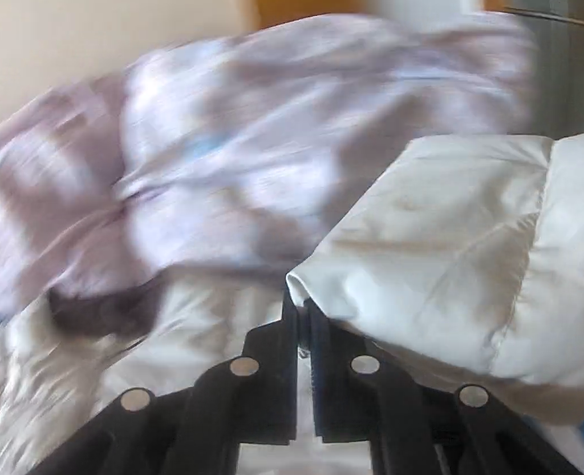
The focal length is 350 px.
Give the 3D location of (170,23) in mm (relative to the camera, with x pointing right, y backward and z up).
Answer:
(-171, -395, 290)

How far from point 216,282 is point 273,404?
311mm

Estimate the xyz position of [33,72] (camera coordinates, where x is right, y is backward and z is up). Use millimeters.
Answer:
(-420, -399, 253)

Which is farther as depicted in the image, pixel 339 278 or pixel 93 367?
pixel 93 367

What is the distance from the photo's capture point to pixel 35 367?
30.9 cm

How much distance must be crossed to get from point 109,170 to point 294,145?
250 mm

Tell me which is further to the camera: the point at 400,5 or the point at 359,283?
the point at 400,5

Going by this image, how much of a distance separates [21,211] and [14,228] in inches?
1.03

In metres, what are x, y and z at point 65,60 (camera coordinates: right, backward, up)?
(-0.350, -0.400, 0.261)

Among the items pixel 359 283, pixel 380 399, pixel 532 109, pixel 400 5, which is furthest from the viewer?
pixel 400 5

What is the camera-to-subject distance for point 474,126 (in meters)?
0.352

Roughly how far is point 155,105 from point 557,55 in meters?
1.021

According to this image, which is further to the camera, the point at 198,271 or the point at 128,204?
the point at 128,204

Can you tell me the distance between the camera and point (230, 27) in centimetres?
40.7

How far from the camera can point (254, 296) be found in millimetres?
363

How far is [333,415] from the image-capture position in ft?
0.223

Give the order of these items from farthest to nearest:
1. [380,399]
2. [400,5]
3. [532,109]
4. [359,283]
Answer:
1. [400,5]
2. [532,109]
3. [359,283]
4. [380,399]

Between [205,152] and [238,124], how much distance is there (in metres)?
0.048

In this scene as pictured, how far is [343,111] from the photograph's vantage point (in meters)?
0.347

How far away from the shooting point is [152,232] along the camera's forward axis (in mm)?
386

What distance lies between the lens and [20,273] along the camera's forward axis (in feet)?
1.166

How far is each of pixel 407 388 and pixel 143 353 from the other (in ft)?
1.114

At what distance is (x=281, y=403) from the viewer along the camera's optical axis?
0.070 metres
